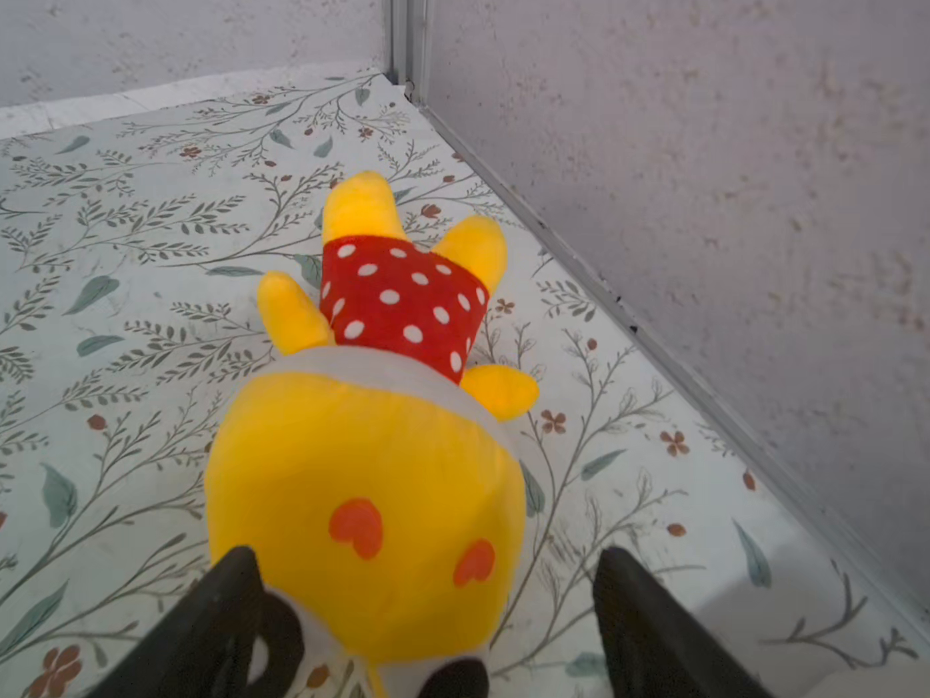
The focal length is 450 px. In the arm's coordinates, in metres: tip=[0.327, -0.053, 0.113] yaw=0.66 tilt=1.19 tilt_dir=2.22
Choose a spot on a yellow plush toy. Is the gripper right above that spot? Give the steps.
Yellow plush toy: at (347, 458)
Where the gripper would land: (424, 655)
Gap right in the picture ≈ -0.024 m
Gap up in the picture ≈ 0.035 m
Picture right, in the arm's axes = (cos(yaw), sin(yaw)) = (cos(0.66), sin(0.66)) = (0.790, 0.613)
Picture up, in the arm's axes = (-sin(yaw), cos(yaw)) = (-0.613, 0.790)
Move = gap right × picture right + gap up × picture up = -0.024 × (0.790, 0.613) + 0.035 × (-0.613, 0.790) = (-0.040, 0.013) m
Goal = tip + move = (0.327, -0.053) + (-0.040, 0.013) = (0.287, -0.040) m
Distance to move = √((-0.040)² + 0.013²) = 0.042 m
Lined up (within 0.02 m)? 0.042 ≥ 0.02, so no
